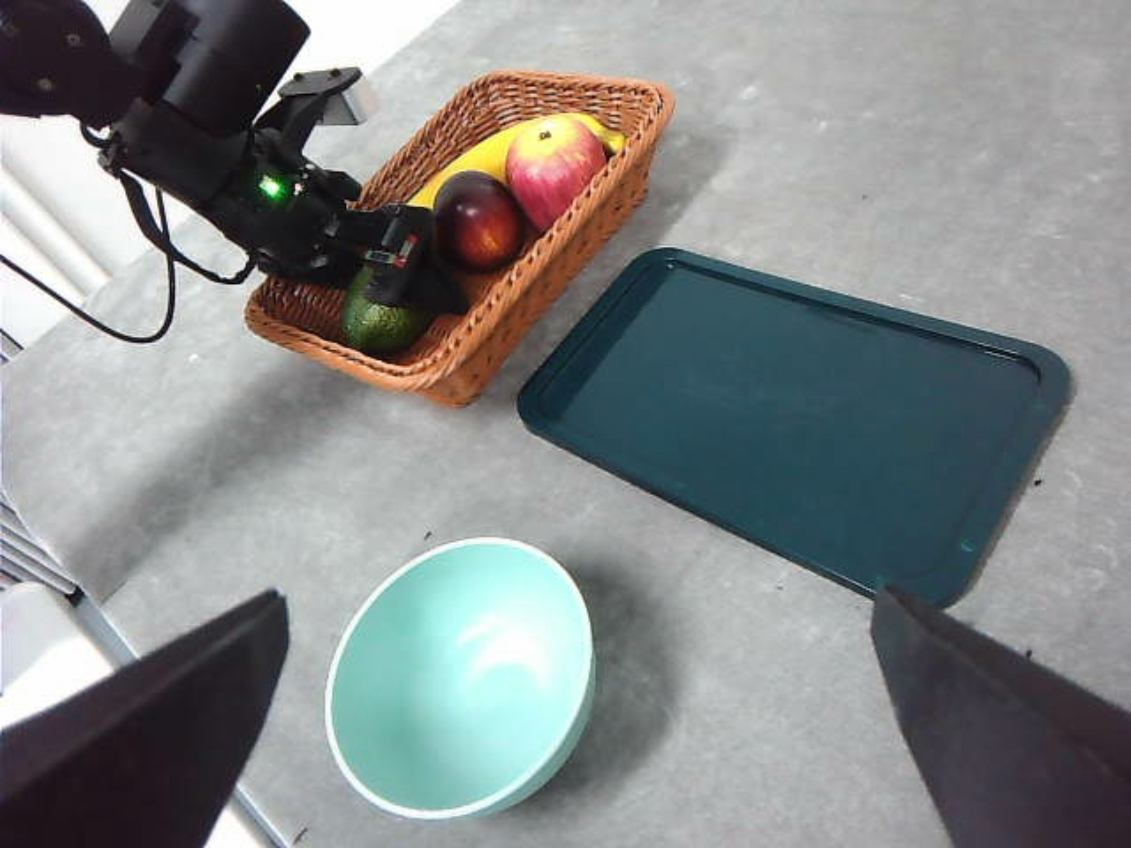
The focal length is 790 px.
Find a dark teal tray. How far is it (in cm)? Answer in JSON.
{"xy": [861, 437], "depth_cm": 40.8}
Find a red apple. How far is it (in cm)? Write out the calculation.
Position in the image: (555, 154)
Edge pixels: (517, 197), (587, 127)
Size in the image = sqrt((587 - 517)**2 + (197 - 127)**2) = 99 px
True size ~ 6.4 cm
Distance from the camera = focal length * true size / size in the image = 790 * 6.4 / 99 = 51.1 cm
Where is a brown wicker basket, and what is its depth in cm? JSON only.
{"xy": [462, 352], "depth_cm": 44.3}
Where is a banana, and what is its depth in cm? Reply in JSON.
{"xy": [488, 154], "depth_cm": 58.7}
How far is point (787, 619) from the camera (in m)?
0.37
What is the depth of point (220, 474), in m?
0.53
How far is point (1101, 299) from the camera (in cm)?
42.1
